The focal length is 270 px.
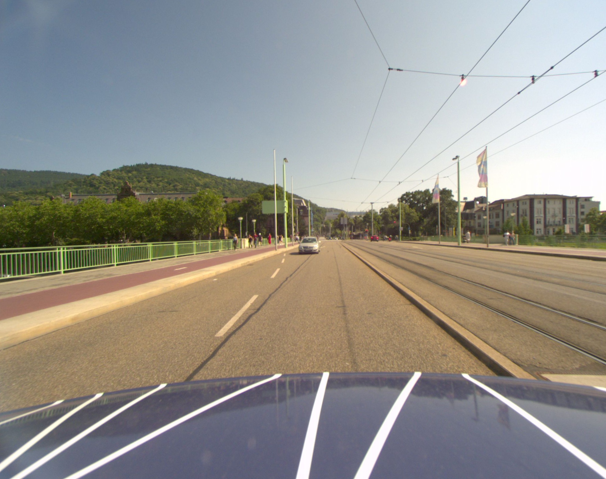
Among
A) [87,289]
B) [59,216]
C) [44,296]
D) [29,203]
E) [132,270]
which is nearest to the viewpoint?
[44,296]

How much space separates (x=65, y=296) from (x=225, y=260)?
9791 millimetres

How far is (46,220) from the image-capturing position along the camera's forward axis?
7419 centimetres

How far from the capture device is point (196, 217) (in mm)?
74866

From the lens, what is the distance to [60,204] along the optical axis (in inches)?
3063

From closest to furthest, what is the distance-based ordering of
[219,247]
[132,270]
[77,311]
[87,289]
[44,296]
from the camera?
[77,311]
[44,296]
[87,289]
[132,270]
[219,247]

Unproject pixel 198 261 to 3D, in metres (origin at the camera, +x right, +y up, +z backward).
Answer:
(-6.16, -1.33, -17.01)

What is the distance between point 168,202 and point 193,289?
7558 cm

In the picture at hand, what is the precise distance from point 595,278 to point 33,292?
17.7 meters

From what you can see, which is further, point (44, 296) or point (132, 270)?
point (132, 270)

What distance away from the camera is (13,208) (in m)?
79.1

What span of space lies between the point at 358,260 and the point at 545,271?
9212mm

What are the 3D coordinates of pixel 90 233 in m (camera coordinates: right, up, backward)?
(-54.17, 1.53, -75.44)

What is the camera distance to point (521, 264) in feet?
42.1

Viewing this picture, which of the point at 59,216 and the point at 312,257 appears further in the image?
the point at 59,216

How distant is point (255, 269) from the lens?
46.3ft

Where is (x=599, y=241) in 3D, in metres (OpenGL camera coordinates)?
(22.19, -0.17, -18.29)

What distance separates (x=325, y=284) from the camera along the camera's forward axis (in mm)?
9211

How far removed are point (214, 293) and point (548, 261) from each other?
709 inches

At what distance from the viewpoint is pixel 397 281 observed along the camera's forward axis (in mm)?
8580

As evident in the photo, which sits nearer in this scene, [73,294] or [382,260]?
[73,294]

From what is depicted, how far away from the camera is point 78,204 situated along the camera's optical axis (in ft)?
259

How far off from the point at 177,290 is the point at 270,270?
5.21 m
